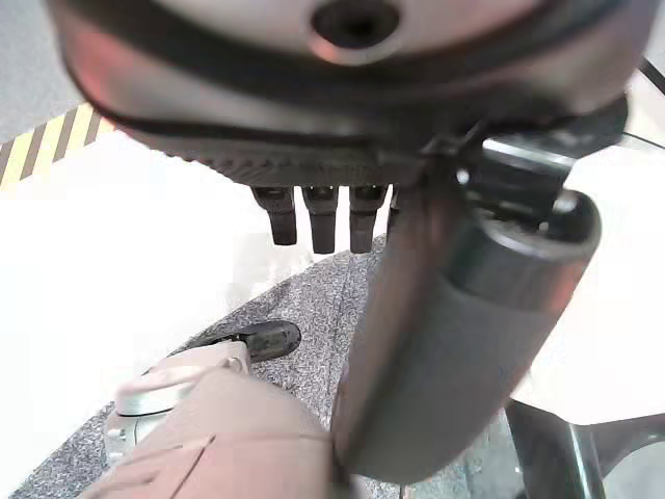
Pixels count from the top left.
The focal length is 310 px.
Q1. Compute the depth of the spot at (171, 284) in camera coordinates. Tell me briefly.
A1. The spot at (171, 284) sits about 59.6 cm away.

Q2. Depth of the spot at (315, 315) from the viewer? Tell me briefly.
A2. Roughly 63.6 cm from the viewpoint.

Q3. How far apart, point to point, are the spot at (611, 80) and the spot at (171, 284)? Tell me briefly.
A3. Close to 66.8 cm.

Q4. How far is the spot at (289, 311) from me, looking through this camera? Tell me briefly.
A4. It's about 62.8 cm away.

